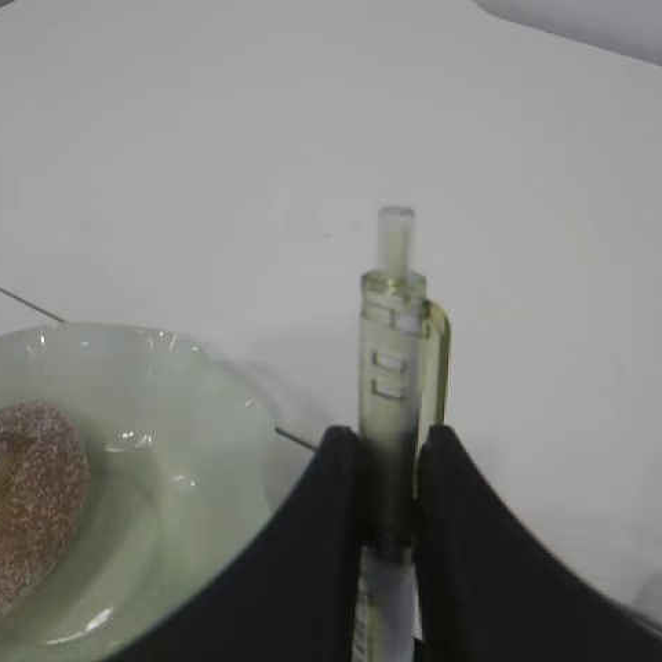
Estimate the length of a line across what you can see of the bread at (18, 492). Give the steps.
Actual size ≈ 9.2 cm
Edges: (18, 404), (18, 599)
Size in the image = 599 − 404 = 195 px
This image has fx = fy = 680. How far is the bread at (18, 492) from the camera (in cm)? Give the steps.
Depth = focal length × actual size ÷ size in the image = 680 × 9.2 ÷ 195 = 32.1 cm
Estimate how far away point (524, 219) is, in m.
0.54
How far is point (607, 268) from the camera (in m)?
0.51
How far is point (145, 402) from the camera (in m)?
0.38
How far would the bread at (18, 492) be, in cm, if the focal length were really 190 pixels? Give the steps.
Depth = focal length × actual size ÷ size in the image = 190 × 9.2 ÷ 195 = 9.0 cm
